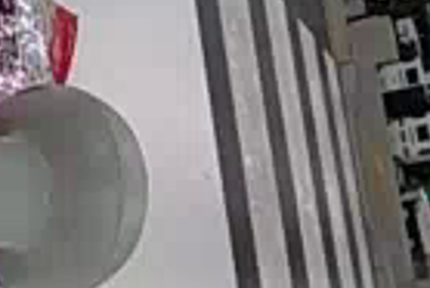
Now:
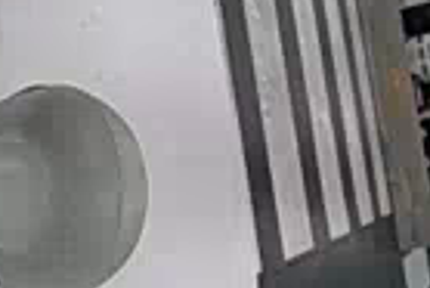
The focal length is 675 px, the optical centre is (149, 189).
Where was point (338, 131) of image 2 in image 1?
[324, 220]
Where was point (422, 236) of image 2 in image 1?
out of view
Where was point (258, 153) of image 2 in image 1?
[246, 250]
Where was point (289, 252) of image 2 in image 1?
out of view
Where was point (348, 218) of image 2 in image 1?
out of view
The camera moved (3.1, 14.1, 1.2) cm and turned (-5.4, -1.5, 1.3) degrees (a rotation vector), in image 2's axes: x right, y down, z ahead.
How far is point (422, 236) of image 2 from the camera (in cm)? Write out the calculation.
Match in image 1: out of view, so can't triangulate
Estimated depth ≈ 623.5 cm
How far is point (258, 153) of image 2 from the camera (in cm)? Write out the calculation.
Match in image 1: (246, 250)
Lens distortion: small
With the camera's turn undone = (246, 250) rotated by (5.4, 1.5, -1.3) degrees = (264, 184)
Disparity in y = 184 - 153 = 31 px
Pixels from centre = 184 - 189 = -5 px
Depth = (focal length * move down - pixels from centre * move ahead) / disparity = (675 * 14.1 - (-5) * 1.2) / 31 = (9517.5 - (-6)) / 31 = 9523.5 / 31 = 307.2 cm
